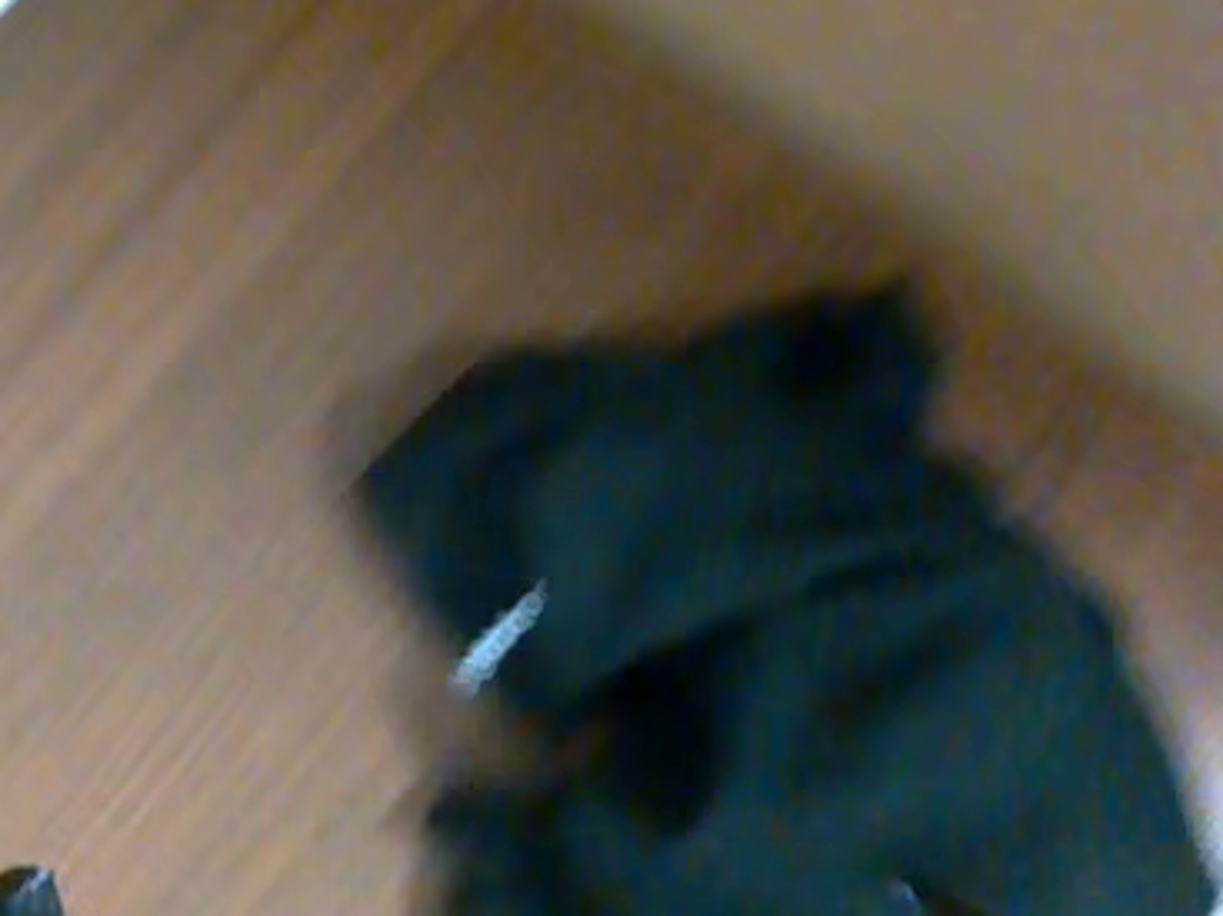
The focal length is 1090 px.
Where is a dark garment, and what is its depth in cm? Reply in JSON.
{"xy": [831, 654], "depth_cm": 27.5}
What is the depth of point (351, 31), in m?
0.41
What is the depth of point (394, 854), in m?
0.35
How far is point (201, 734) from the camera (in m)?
0.36
